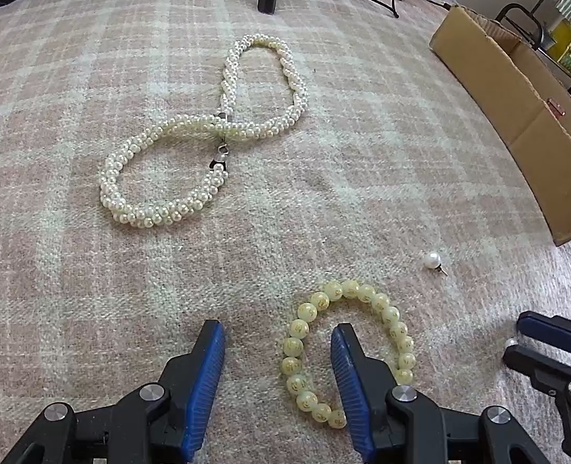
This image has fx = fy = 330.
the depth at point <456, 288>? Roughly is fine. 6 inches
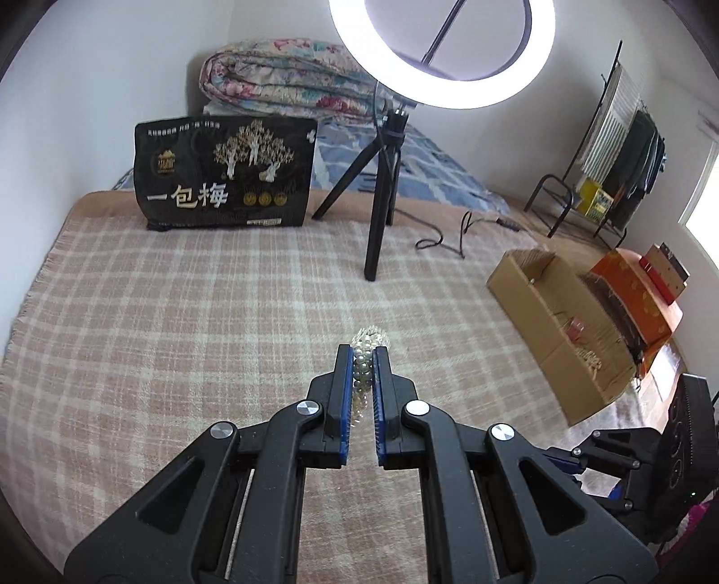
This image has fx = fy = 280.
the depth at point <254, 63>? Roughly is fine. 25 inches
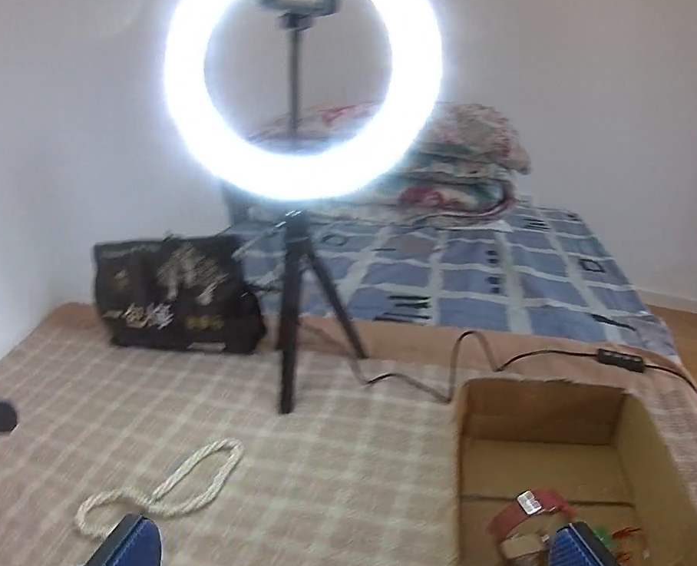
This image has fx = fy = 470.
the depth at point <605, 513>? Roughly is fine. 12 inches
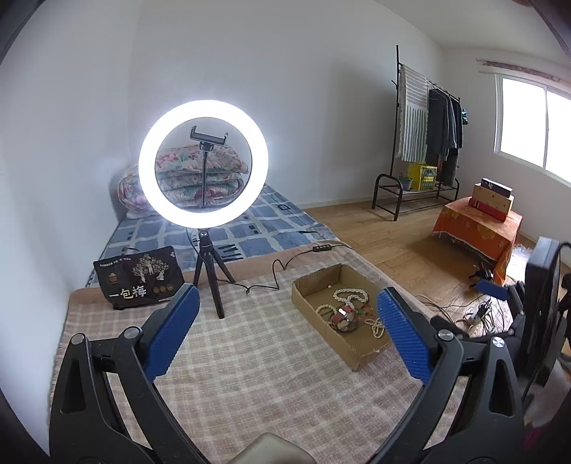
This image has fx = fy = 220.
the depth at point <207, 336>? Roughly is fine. 16 inches
